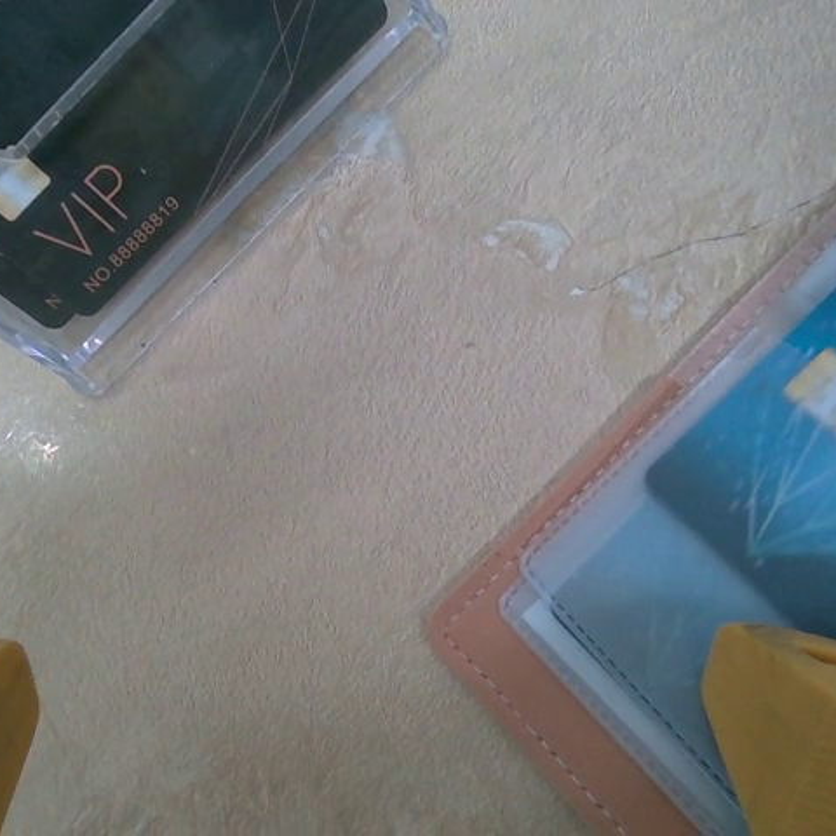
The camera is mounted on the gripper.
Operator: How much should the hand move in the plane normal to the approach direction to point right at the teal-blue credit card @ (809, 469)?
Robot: right 62 millimeters, then up 24 millimeters
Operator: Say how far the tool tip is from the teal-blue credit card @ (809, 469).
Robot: about 68 millimeters
